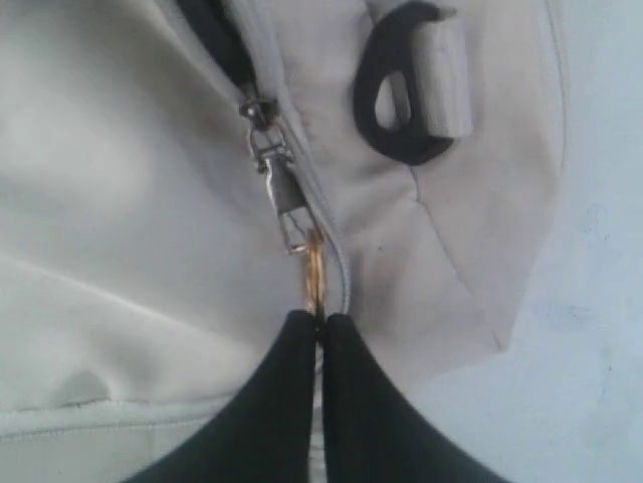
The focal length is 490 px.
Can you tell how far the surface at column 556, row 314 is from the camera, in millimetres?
about 269 mm
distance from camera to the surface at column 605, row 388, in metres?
about 0.276 m
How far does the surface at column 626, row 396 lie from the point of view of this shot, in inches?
about 10.9 in
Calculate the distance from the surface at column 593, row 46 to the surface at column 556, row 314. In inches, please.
about 5.5 in
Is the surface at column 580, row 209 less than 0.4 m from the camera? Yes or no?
yes
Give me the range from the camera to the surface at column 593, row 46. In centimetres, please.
about 25.2 cm
